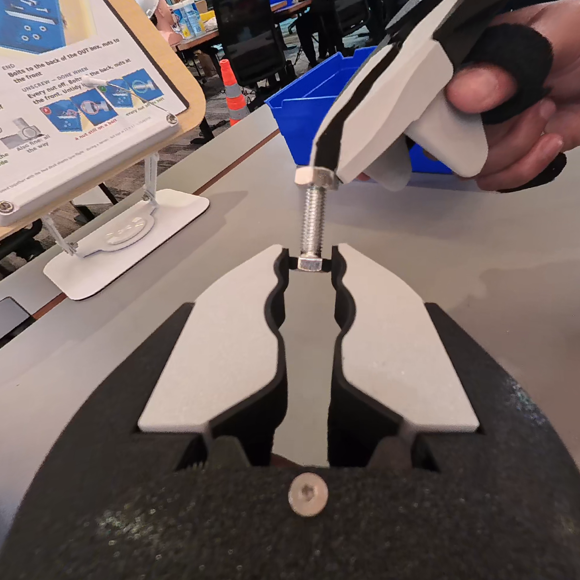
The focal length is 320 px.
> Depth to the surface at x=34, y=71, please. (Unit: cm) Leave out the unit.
33.9
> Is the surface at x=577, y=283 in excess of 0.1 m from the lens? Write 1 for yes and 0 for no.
1
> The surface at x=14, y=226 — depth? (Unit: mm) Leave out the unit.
330
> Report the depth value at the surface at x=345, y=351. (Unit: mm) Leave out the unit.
79
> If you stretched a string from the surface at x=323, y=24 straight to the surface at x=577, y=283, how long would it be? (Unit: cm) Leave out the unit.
386.4
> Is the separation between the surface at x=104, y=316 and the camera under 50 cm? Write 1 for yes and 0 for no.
1
